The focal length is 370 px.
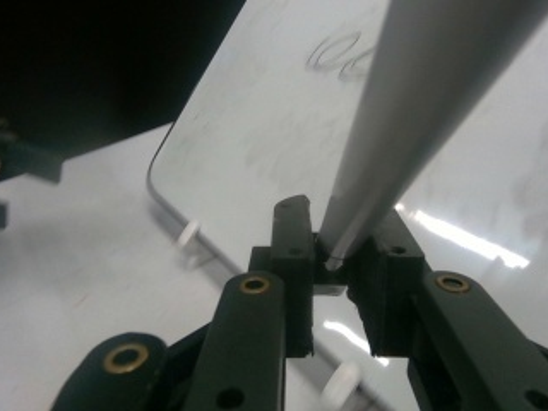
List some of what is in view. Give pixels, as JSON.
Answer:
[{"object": "grey marker", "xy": [415, 110]}]

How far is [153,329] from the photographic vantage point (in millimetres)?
265

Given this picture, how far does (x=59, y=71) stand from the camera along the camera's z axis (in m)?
0.488

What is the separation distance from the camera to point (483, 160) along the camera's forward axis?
0.175 m

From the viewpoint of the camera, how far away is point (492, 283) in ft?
0.511

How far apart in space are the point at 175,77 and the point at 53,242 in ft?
0.937

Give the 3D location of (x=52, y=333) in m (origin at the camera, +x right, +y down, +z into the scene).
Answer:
(-0.159, 0.092, 0.276)

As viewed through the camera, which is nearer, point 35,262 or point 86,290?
point 86,290

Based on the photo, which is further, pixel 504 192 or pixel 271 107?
pixel 271 107

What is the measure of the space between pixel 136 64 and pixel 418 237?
467mm

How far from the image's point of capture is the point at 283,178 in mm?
257

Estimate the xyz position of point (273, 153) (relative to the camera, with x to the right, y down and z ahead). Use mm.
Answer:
(0, -38, 272)

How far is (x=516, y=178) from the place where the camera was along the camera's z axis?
0.163 meters

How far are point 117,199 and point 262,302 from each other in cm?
39.3

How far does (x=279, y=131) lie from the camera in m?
0.276

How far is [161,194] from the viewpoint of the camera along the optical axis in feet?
1.141

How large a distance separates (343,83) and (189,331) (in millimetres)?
200
